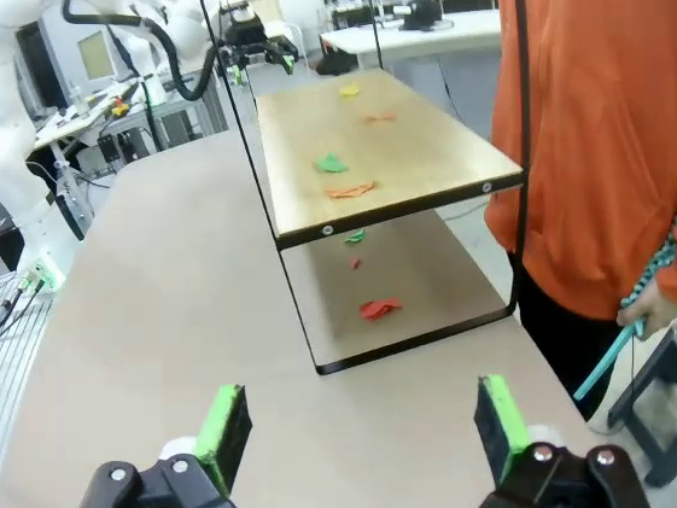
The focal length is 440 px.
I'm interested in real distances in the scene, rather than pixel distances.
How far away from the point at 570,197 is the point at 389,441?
361mm

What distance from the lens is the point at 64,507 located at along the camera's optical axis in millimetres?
329

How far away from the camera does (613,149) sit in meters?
0.416

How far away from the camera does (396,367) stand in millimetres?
396

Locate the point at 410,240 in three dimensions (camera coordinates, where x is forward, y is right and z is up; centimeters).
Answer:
(54.4, 9.0, 1.7)

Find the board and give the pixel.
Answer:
[372,158]

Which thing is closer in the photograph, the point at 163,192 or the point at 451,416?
the point at 451,416

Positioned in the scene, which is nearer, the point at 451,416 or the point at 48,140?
the point at 451,416

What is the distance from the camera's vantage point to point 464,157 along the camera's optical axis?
33.4cm

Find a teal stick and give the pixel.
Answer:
(607, 363)

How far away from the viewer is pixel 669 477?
0.821 meters

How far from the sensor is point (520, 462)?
0.089 metres

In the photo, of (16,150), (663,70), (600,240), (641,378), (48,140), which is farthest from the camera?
(48,140)

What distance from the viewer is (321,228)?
1.029ft

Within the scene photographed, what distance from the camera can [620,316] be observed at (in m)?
0.506

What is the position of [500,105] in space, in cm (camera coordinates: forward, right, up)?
(53.5, 21.5, 19.6)

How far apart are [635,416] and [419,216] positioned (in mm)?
947

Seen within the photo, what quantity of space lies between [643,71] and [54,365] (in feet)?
2.647

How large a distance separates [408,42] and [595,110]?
1.239 meters
